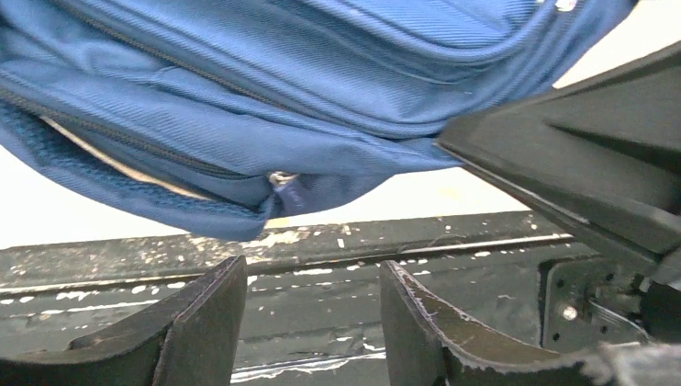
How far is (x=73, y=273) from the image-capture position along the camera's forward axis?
0.708 ft

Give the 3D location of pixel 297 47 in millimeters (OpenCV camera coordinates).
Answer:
(-16, -54, 149)

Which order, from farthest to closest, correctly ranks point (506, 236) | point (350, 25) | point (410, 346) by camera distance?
point (506, 236) → point (350, 25) → point (410, 346)

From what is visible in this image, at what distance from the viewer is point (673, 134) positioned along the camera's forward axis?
0.12 m

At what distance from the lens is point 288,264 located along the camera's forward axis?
0.792 feet

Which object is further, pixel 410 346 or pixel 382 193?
pixel 382 193

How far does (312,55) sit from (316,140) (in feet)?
0.10

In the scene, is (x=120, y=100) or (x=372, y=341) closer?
(x=120, y=100)

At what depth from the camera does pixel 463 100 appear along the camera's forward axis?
0.16m

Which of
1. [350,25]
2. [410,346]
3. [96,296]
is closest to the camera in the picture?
[410,346]

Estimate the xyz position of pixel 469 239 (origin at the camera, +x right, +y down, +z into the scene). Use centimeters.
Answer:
(8.6, 3.1, 26.7)

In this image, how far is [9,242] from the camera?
0.21m

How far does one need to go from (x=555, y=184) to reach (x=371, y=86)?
2.89 inches

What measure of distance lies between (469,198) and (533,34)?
124mm

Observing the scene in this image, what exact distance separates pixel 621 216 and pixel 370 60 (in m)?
0.10

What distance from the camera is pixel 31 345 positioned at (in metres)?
0.21

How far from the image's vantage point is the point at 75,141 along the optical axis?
170 mm

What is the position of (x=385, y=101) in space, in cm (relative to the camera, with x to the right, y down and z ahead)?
(1.7, -3.5, 15.4)

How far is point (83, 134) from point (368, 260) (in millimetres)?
168

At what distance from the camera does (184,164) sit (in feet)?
0.54

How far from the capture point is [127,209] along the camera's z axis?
17.6 cm

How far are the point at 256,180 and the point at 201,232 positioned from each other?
0.04 m

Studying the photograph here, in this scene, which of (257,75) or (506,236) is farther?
(506,236)
